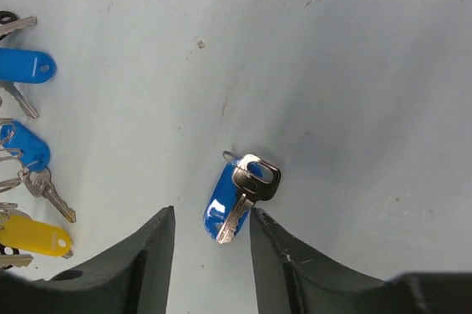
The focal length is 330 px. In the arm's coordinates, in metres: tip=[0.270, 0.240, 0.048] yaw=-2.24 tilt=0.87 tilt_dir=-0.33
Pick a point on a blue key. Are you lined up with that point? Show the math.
Blue key: pixel (224, 196)
Where the gripper would land if lowered straight down: (232, 205)
Gap right in the picture ≈ -0.005 m
Gap up in the picture ≈ 0.005 m
Picture right, in the arm's axes = (cos(yaw), sin(yaw)) = (cos(-2.24), sin(-2.24)) = (-0.620, -0.784)
Picture up, in the arm's axes = (-sin(yaw), cos(yaw)) = (0.784, -0.620)
Move = gap right × picture right + gap up × picture up = -0.005 × (-0.620, -0.784) + 0.005 × (0.784, -0.620) = (0.007, 0.001) m
Target = tip + move = (0.270, 0.240) + (0.007, 0.001) = (0.277, 0.241) m
Distance to move = √(0.007² + 0.001²) = 0.007 m
Lined up (within 0.02 m)? 0.007 < 0.02, so yes
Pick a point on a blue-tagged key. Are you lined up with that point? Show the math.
Blue-tagged key: pixel (35, 149)
Where the gripper would land if lowered straight down: (232, 205)
Gap right in the picture ≈ -0.143 m
Gap up in the picture ≈ 0.032 m
Picture right, in the arm's axes = (cos(yaw), sin(yaw)) = (cos(-2.24), sin(-2.24)) = (-0.620, -0.784)
Picture up, in the arm's axes = (-sin(yaw), cos(yaw)) = (0.784, -0.620)
Move = gap right × picture right + gap up × picture up = -0.143 × (-0.620, -0.784) + 0.032 × (0.784, -0.620) = (0.114, 0.092) m
Target = tip + move = (0.270, 0.240) + (0.114, 0.092) = (0.384, 0.332) m
Distance to move = √(0.114² + 0.092²) = 0.146 m
Lined up (within 0.02 m)? 0.146 ≥ 0.02, so no
